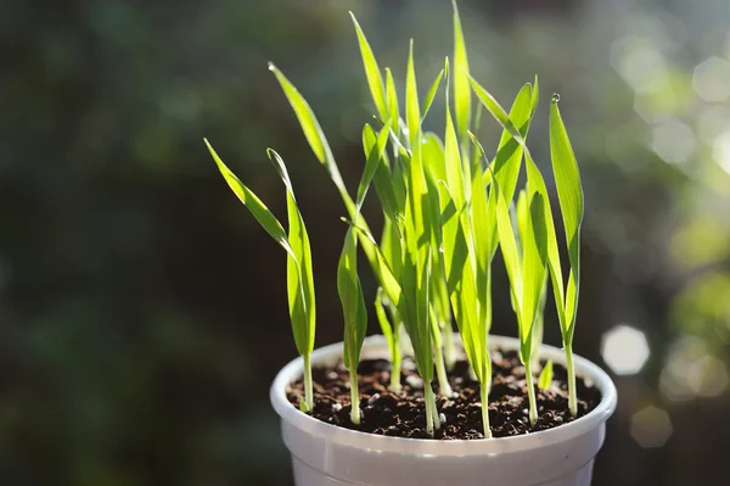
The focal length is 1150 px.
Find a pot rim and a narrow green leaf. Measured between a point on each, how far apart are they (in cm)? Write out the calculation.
Pot rim: at (443, 445), depth ≈ 26.2 cm
Narrow green leaf: at (567, 200), depth ≈ 27.8 cm
Gap across the image ≈ 6.4 cm
Depth gap = 27.8 − 26.2 = 1.6 cm
Straight-line distance = √(gap across the image² + depth gap²) = √(6.4² + 1.6²) = 6.6 cm
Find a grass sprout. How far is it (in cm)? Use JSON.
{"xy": [293, 260], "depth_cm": 28.9}
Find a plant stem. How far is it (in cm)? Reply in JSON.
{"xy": [396, 348], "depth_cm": 31.8}
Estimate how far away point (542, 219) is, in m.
0.275
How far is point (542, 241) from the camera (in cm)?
27.6
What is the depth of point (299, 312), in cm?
29.1
